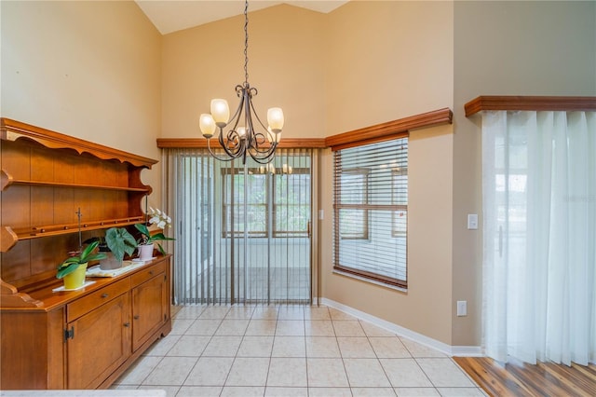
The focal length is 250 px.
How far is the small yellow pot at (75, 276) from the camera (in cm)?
171.8
